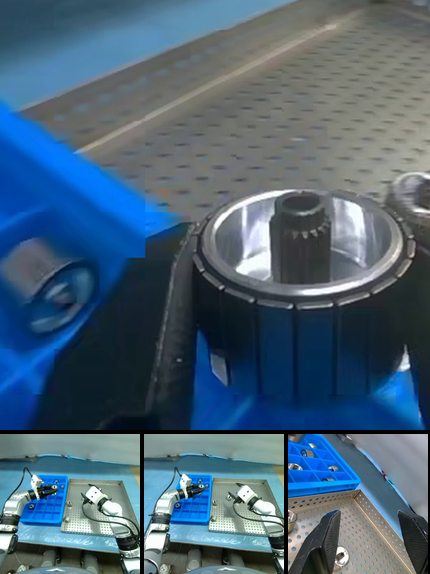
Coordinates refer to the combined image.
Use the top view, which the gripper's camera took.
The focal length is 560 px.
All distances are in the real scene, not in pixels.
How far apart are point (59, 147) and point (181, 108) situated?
14.2cm

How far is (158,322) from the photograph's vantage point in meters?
0.069

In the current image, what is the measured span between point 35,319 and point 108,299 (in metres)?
0.141

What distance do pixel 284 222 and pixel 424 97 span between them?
352 millimetres

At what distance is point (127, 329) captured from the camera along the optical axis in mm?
68

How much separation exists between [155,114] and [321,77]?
134mm

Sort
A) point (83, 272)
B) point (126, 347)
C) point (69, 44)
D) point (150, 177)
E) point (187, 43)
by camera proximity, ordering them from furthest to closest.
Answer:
point (69, 44) → point (187, 43) → point (150, 177) → point (83, 272) → point (126, 347)

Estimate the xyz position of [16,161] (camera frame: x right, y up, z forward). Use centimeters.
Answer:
(-8.0, 2.2, 22.6)

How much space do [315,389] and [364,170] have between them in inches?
10.10

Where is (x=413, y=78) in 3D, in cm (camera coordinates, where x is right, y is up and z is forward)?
(15.1, 10.4, 41.4)

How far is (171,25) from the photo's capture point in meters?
0.434

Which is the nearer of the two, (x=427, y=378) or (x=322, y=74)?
(x=427, y=378)

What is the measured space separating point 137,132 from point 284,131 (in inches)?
3.57

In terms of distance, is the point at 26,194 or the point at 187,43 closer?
the point at 26,194

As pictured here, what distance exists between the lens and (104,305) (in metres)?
0.074

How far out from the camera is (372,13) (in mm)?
498

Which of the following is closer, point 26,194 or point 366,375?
point 366,375

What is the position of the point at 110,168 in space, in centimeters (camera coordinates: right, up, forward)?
(-5.5, 2.5, 30.0)

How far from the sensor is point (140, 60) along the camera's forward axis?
0.324 m

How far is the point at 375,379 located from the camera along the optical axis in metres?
0.086

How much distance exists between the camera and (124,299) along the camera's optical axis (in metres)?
0.075

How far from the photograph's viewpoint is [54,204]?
0.720ft

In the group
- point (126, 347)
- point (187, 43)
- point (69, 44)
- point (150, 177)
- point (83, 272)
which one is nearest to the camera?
point (126, 347)
